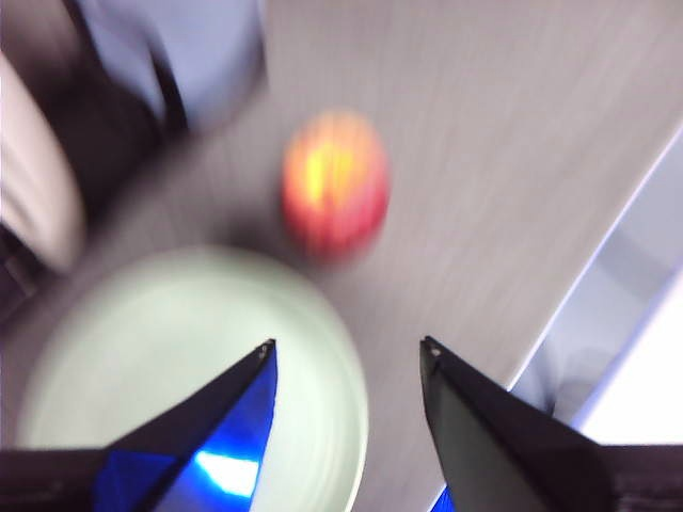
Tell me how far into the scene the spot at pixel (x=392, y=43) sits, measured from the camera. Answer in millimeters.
I'd estimate 368 millimeters.
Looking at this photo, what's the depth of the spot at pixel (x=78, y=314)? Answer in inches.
12.4 inches from the camera.
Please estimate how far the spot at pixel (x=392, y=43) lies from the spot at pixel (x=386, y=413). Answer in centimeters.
I get 26.8 centimeters.
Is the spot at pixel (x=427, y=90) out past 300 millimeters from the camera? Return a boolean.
true
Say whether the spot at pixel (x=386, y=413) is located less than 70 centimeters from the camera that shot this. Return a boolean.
true
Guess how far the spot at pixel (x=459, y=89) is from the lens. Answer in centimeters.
Approximately 36.0 centimeters.
